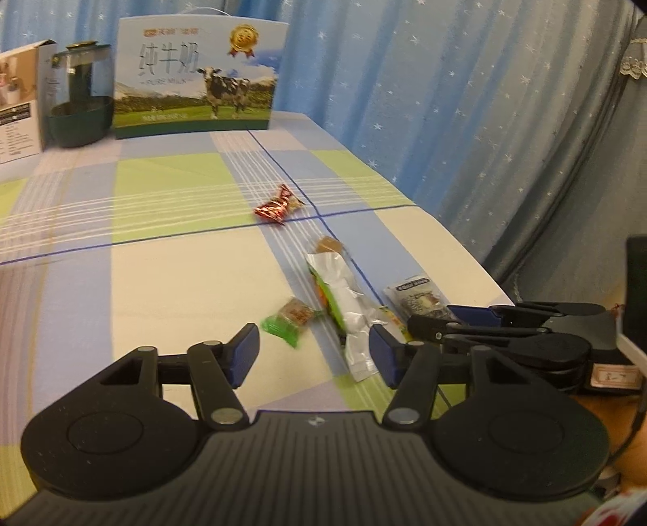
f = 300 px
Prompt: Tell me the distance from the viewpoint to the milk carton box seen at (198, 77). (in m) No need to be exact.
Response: 0.39 meters

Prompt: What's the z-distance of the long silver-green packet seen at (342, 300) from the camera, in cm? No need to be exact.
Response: 22 centimeters

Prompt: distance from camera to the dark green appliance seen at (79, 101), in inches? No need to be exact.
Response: 12 inches

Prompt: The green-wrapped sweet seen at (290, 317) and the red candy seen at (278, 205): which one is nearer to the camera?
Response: the green-wrapped sweet

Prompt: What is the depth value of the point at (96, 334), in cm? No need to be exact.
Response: 17 centimeters

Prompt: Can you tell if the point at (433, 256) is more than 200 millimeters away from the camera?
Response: yes

